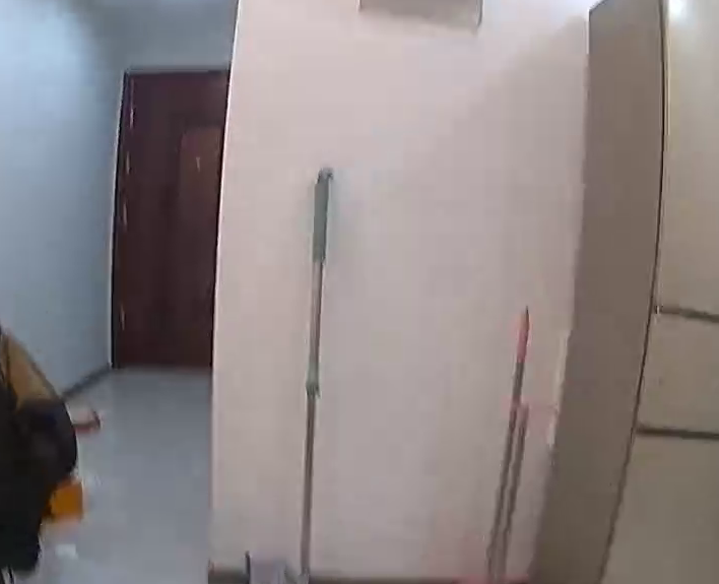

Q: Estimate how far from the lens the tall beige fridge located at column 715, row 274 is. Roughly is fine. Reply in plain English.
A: Roughly 1.1 meters from the viewpoint.
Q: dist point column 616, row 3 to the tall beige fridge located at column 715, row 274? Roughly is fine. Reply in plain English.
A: About 0.7 meters apart.
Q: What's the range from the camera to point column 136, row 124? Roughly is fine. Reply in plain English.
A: Approximately 4.1 meters.
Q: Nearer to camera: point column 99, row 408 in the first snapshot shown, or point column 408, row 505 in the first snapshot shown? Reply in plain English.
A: Point column 408, row 505 in the first snapshot shown is closer to the camera.
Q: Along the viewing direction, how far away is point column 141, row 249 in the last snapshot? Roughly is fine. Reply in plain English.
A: About 4.1 meters from the camera.
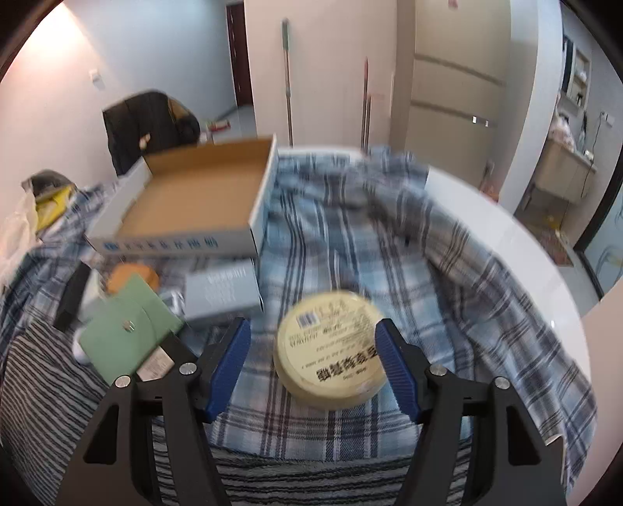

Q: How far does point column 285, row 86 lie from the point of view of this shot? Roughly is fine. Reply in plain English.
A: 1.2 meters.
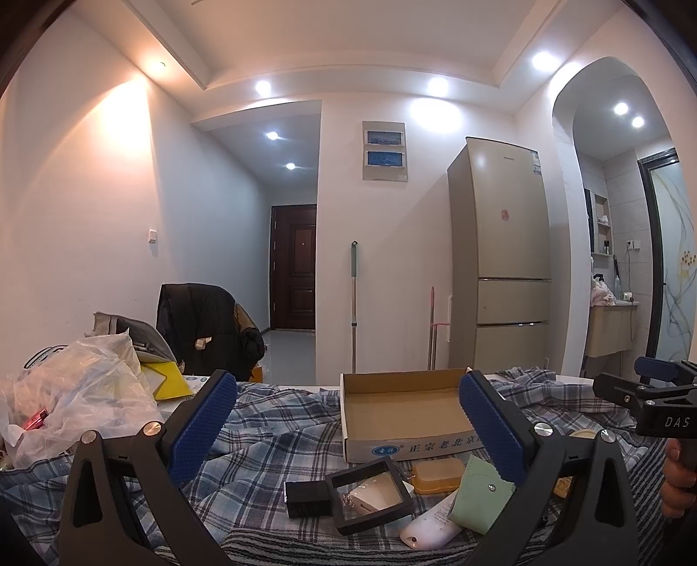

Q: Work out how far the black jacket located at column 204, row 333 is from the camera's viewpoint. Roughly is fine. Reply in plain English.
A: That's 1.3 meters.
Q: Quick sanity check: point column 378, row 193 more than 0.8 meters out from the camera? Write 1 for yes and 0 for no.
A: 1
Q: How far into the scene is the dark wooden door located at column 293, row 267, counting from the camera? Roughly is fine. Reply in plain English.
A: Depth: 4.4 meters.
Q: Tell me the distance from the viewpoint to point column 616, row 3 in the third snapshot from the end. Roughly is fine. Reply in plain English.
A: About 1.3 meters.
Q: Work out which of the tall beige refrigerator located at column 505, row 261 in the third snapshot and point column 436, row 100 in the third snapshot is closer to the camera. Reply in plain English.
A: Looks like the tall beige refrigerator located at column 505, row 261 in the third snapshot.
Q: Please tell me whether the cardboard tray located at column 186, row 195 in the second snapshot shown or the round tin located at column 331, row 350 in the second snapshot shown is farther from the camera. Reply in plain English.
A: It's the cardboard tray.
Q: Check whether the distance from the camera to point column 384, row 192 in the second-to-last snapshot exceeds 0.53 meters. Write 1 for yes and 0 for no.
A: 0
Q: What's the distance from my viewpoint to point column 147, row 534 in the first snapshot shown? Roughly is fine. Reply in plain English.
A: 1.9 meters from the camera.
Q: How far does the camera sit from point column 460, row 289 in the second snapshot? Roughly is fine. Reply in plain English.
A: I'd say 0.2 meters.
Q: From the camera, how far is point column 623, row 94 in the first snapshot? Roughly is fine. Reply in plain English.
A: Approximately 1.3 meters.
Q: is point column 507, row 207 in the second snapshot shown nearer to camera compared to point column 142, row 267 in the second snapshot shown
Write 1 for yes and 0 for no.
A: 0
